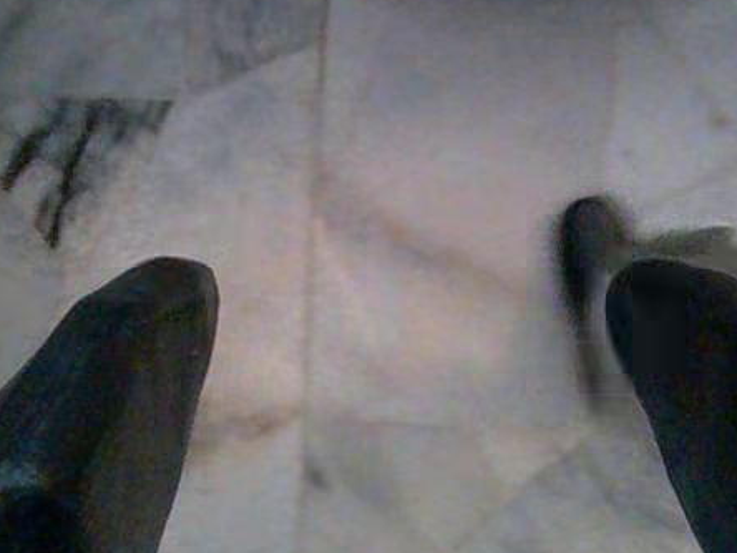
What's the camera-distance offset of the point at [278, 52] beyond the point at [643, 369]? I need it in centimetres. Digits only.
54.3

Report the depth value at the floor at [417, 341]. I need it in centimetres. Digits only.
65.9

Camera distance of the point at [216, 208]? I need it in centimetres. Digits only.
67.2

